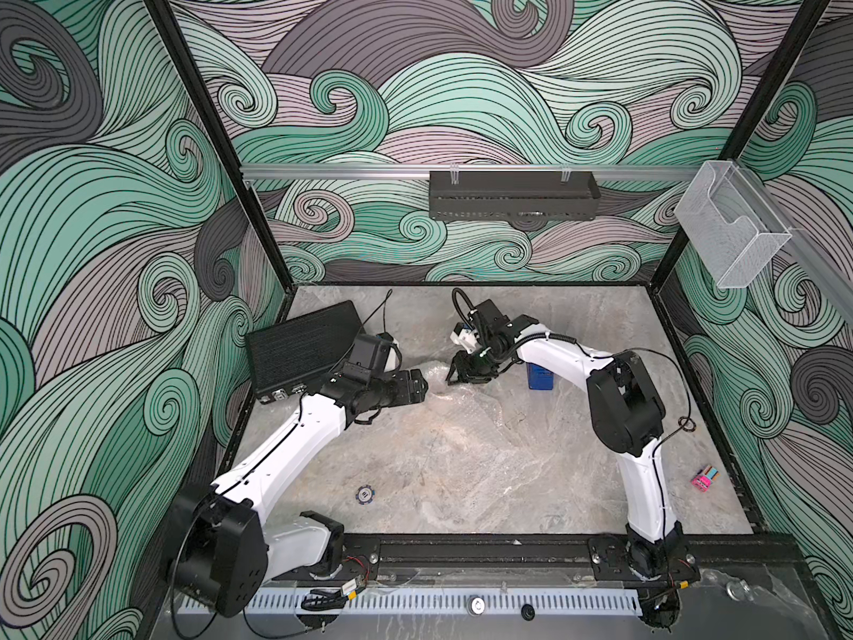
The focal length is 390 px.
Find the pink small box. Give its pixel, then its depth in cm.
(701, 481), 82.3 cm
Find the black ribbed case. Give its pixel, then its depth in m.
(287, 358), 0.984 m
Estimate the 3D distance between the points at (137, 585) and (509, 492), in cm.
70.1
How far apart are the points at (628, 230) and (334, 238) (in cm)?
86.9
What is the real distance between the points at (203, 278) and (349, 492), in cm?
57.5
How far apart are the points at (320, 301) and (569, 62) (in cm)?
89.9
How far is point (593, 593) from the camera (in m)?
0.714
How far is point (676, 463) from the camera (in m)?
0.872
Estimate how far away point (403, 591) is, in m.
0.717
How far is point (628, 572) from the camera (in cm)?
73.0
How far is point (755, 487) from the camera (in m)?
0.873
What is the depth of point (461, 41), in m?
0.774
